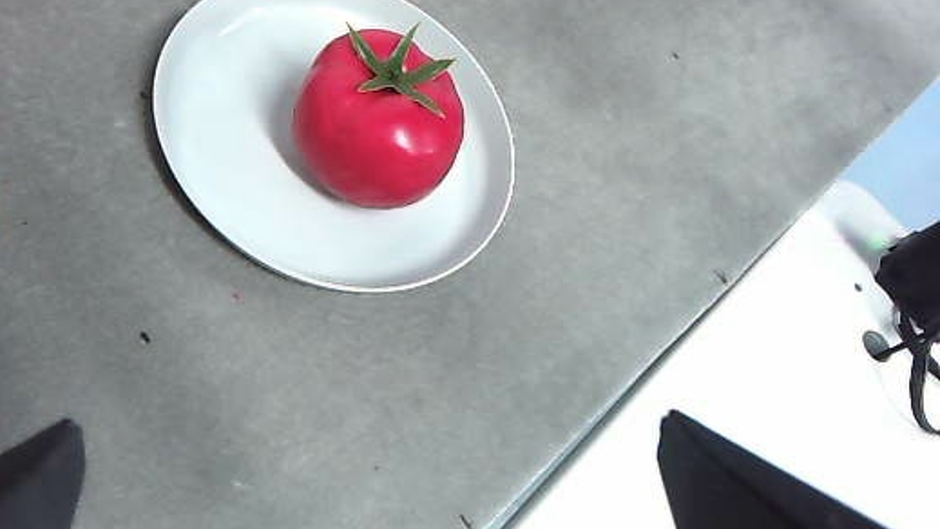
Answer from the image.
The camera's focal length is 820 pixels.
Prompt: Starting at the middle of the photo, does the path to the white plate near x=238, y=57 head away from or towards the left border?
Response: towards

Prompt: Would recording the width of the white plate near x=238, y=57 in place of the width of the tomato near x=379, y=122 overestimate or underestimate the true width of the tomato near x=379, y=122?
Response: overestimate

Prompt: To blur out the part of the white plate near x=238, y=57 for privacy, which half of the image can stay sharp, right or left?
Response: right

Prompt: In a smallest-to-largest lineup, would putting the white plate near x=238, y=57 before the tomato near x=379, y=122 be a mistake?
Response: yes

